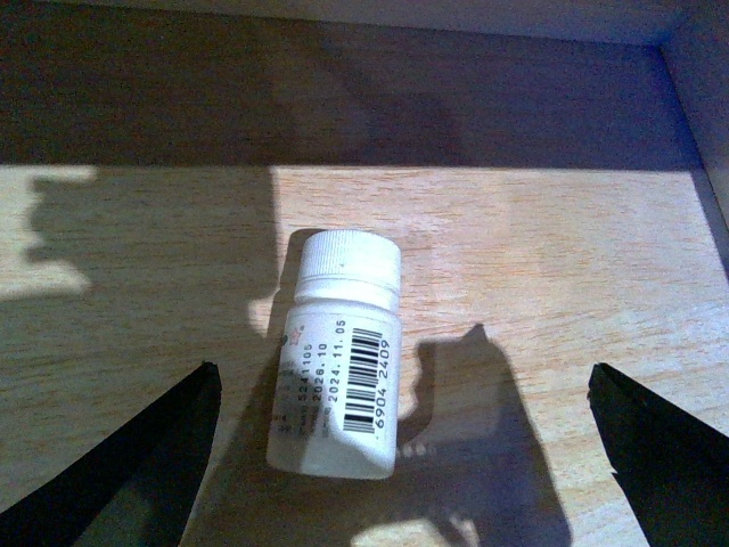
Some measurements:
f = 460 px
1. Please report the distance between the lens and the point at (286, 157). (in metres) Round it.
0.15 metres, roughly.
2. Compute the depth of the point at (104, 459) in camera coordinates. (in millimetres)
Its depth is about 69 millimetres.
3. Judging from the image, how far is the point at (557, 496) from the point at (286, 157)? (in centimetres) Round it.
Just about 13 centimetres.
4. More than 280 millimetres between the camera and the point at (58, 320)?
No
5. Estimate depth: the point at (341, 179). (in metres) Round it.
About 0.15 metres from the camera.
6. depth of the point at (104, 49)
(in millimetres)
It's roughly 154 millimetres from the lens.
